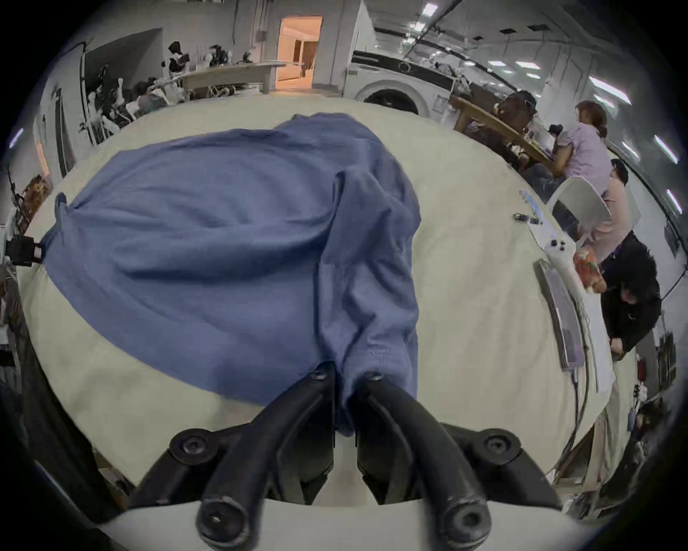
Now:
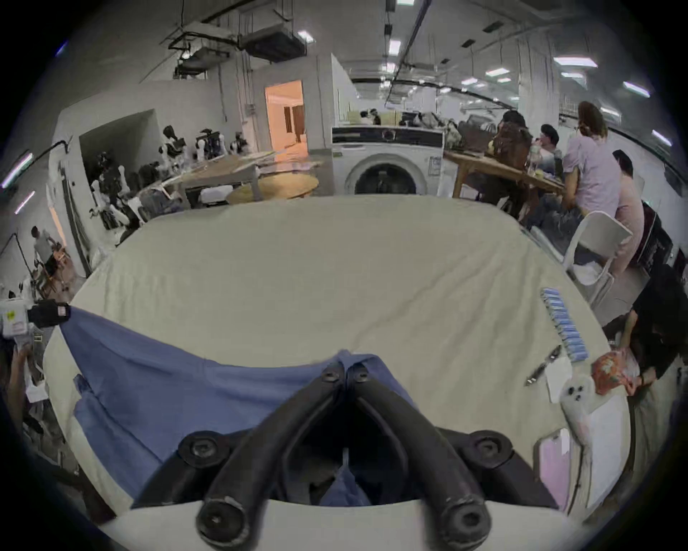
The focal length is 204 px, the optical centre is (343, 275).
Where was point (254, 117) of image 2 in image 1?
[264, 44]
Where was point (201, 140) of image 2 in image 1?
[209, 54]
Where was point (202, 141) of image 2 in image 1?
[210, 55]
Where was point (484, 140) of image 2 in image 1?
[492, 102]
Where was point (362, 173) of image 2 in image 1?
[372, 93]
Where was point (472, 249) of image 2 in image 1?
[462, 148]
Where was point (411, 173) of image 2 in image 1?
[417, 105]
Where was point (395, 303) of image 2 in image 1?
[398, 139]
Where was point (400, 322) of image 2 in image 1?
[403, 146]
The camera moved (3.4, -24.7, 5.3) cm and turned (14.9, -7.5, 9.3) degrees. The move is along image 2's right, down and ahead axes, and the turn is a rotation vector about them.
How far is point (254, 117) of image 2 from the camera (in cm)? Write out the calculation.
In image 1: (264, 44)
Lens distortion: too large to triangulate
Depth ≈ 428.9 cm
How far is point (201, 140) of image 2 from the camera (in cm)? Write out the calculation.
In image 1: (209, 54)
Lens distortion: too large to triangulate
Depth ≈ 183.4 cm
